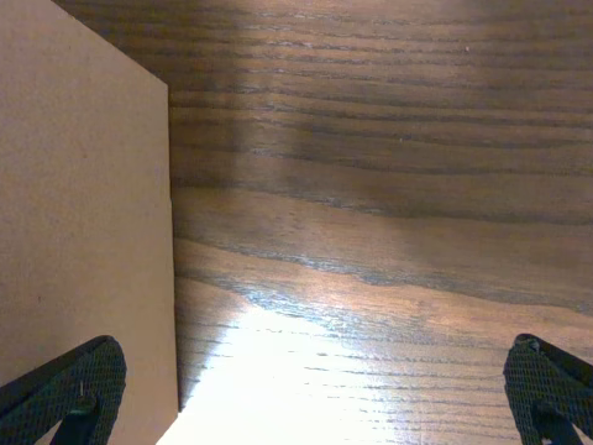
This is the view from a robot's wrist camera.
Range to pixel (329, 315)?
~15.5 cm
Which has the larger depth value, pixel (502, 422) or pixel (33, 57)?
pixel (502, 422)
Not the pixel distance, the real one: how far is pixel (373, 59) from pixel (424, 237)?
~6.9 cm
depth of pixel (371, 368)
~15.3 cm
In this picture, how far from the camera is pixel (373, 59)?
~14.9 cm
